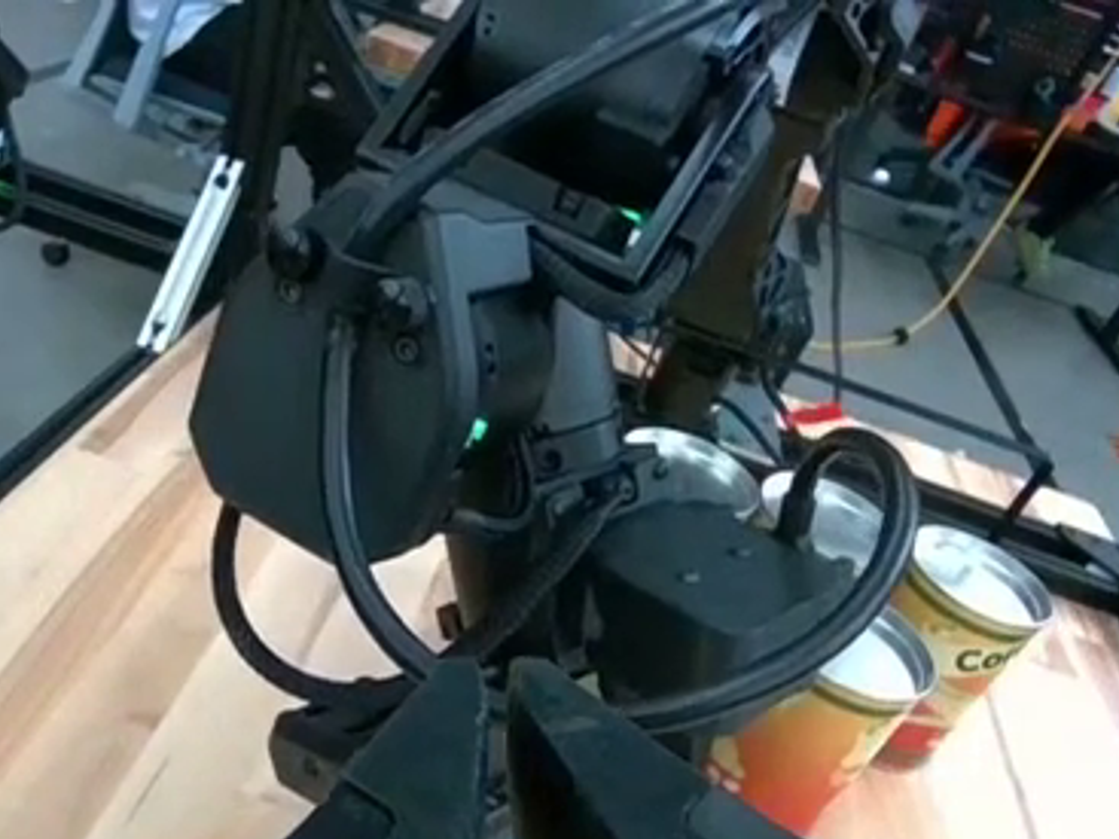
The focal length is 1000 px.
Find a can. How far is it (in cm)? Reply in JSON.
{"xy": [971, 599], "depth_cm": 43.0}
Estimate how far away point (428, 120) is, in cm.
24.5
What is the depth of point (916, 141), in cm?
388.4
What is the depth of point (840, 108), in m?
0.432
